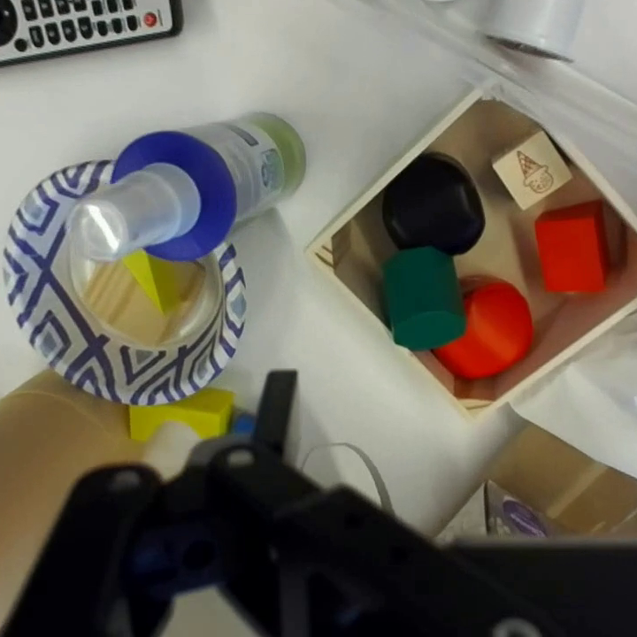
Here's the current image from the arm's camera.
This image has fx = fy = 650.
Input: Is a rightward sweep from the image centre the one that risks meeting the green block at <424, 297>?
Output: yes
Input: Sweeping your eyes across the image from left to right, which do you reach first, the green block at <424, 297> or the red block at <570, 248>?
Output: the green block
Input: In pixel coordinates with the origin at the top-left and y increasing downward, which has the smaller y value: the small wooden block at <533, 171> or the green block at <424, 297>?
Output: the small wooden block
Input: Moving the red block at <570, 248> away from the photo's centre by pushing: which side is the pusher on, right or left?
Output: left
Input: Which side edge of the image is the small crate at <509, 241> close to, left or right?
Output: right
